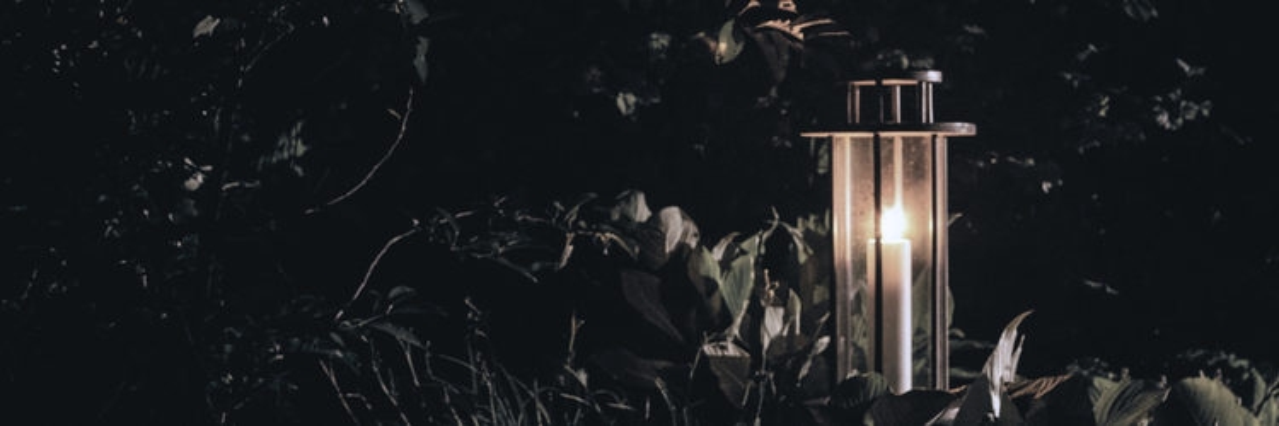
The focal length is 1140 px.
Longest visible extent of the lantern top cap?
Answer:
0.12 m
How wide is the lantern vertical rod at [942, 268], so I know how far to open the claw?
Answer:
0.02 m
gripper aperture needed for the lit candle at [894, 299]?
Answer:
0.05 m
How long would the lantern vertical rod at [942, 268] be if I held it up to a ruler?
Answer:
0.33 m
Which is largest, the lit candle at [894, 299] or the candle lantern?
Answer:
The candle lantern
